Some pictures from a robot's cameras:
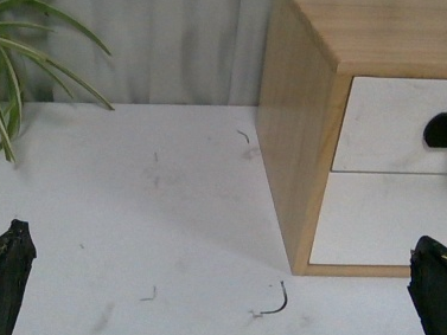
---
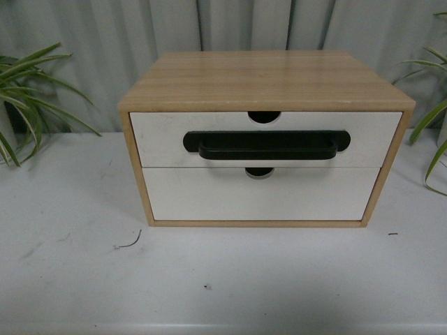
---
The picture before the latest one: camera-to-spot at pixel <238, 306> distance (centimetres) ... 41.1
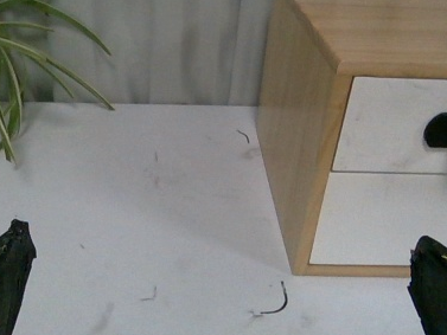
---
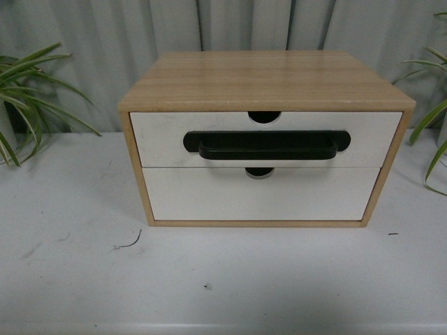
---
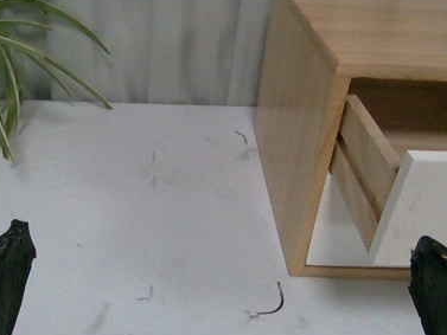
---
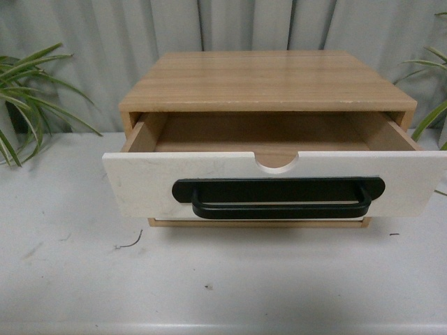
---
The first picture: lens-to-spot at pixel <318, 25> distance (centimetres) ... 38.5
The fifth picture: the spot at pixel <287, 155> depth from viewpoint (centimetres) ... 46.2
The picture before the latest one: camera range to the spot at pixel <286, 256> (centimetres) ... 46.1
